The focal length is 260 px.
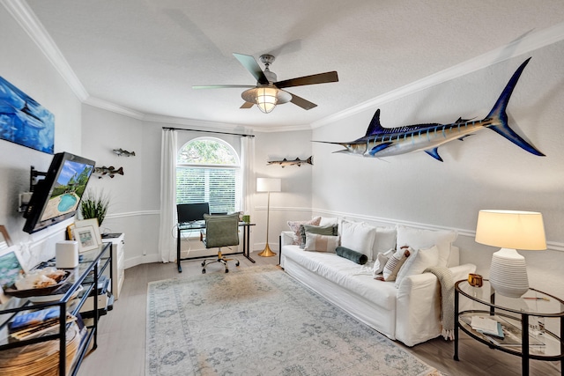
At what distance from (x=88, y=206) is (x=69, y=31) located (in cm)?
223

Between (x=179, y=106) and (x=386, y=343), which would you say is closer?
(x=386, y=343)

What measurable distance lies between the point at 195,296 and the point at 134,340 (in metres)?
0.95

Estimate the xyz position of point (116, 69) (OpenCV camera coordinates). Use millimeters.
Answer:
(-1777, -1279, 2844)

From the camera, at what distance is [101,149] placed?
4016 mm

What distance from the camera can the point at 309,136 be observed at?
17.5ft

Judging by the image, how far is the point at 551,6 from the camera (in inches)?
71.3

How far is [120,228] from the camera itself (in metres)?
4.27

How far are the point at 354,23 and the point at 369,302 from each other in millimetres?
2457

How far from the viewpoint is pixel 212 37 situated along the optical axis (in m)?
2.21

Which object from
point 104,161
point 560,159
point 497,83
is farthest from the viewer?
point 104,161

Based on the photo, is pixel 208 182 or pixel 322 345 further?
pixel 208 182

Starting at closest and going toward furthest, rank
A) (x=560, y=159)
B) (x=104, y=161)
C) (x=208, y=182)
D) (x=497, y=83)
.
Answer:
(x=560, y=159) → (x=497, y=83) → (x=104, y=161) → (x=208, y=182)

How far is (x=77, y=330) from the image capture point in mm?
1729

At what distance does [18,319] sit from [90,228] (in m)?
1.79

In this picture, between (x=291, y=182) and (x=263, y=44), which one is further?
(x=291, y=182)

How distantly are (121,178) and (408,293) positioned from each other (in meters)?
4.36

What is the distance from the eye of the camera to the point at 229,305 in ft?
10.00

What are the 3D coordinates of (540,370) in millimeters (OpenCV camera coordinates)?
(1968, 1388, 2012)

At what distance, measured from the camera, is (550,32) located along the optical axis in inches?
81.9

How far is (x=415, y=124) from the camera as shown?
3.21 m

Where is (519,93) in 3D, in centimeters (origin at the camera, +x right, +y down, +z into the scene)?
(208, -83, 232)

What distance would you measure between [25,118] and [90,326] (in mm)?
1870
